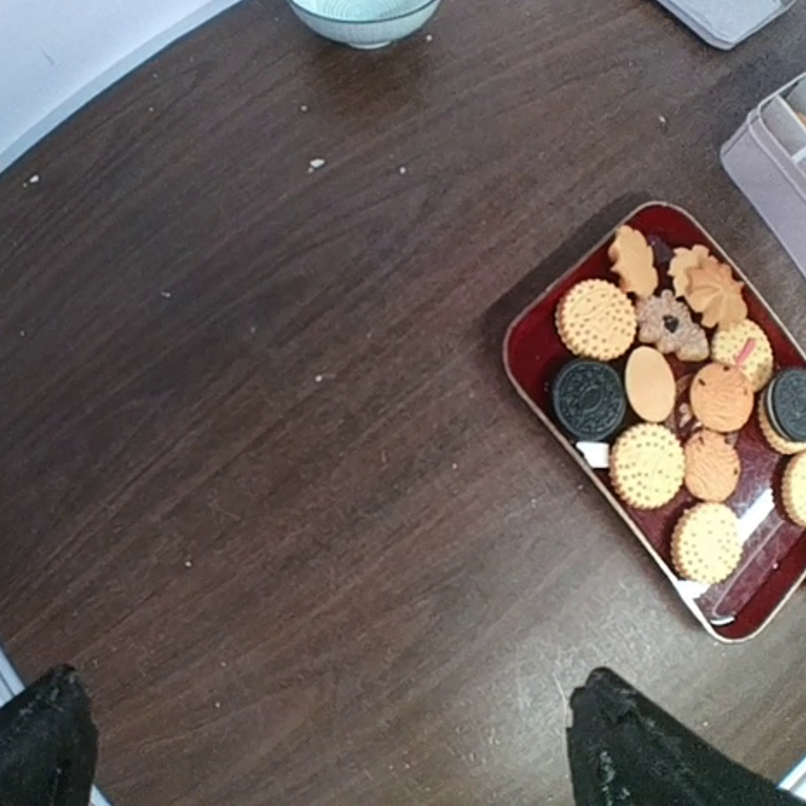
If I jog the gripper right, will it be heading toward the brown cookie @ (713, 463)?
Answer: Yes.
In the camera's frame, what displacement brings the brown cookie @ (713, 463) to where the red tray @ (735, 607) is? Give left/right, up/down and forward/back. Use inches.
Answer: right 0.9, then down 3.5, then back 0.4
